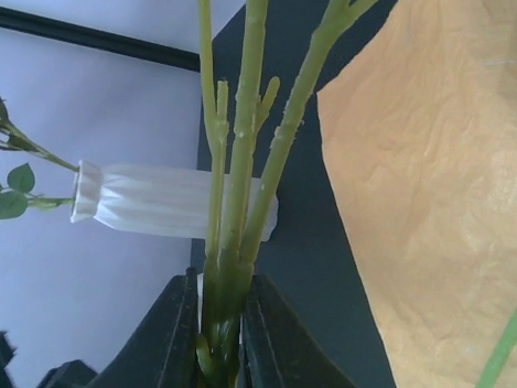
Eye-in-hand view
**If a plan requires the vase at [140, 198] to be right of the gripper in the camera view, is that requirement met?
Options: no | yes**
no

**Pushing it toward the image centre, which direction does the vase go: left or right?
Options: right | left**
right

